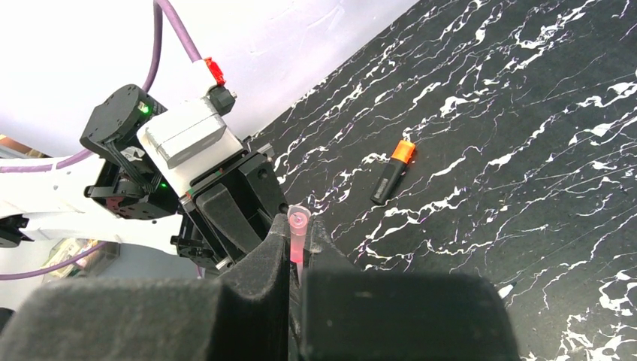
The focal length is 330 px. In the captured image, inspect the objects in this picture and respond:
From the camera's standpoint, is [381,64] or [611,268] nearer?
[611,268]

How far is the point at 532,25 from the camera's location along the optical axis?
49.0cm

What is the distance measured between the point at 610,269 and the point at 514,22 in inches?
15.27

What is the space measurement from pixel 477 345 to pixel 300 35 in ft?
2.306

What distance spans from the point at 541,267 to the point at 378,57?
0.457m

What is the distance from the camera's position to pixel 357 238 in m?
0.491

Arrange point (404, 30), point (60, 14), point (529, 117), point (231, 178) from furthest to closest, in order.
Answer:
point (404, 30) → point (60, 14) → point (529, 117) → point (231, 178)

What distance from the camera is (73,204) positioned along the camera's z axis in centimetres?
34.5

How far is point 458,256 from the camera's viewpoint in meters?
0.406

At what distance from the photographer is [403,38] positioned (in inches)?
24.47

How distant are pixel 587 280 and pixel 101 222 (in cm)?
58.2

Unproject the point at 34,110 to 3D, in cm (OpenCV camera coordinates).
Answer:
(-51.4, -13.3, 58.1)

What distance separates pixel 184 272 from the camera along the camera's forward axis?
0.656 m

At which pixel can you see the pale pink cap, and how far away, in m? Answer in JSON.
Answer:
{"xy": [298, 221], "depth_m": 0.131}

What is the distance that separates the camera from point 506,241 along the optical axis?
15.19 inches

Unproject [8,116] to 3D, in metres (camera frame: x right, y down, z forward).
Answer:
(-0.554, -0.120, 0.576)

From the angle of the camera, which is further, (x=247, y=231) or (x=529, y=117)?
(x=529, y=117)

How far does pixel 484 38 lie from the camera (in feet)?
1.727
